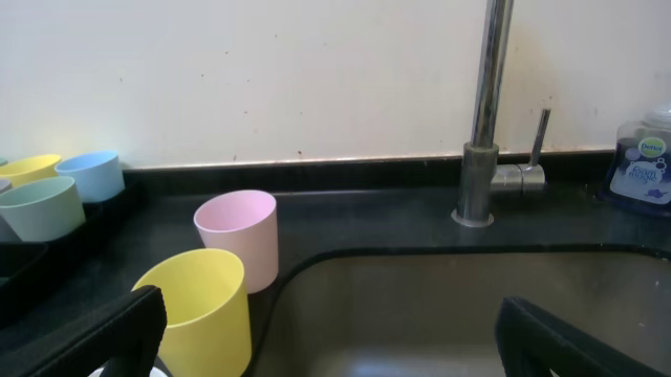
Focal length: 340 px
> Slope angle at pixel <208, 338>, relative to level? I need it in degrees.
89
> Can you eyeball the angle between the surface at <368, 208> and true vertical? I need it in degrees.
90
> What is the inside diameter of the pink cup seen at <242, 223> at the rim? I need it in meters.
0.068
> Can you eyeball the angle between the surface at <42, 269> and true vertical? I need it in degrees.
0
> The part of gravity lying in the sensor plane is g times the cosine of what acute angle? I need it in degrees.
28
